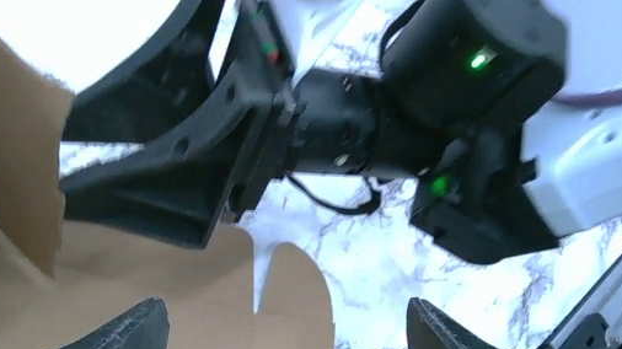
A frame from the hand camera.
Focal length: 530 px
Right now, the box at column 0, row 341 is 21.9 centimetres from the gripper tips.
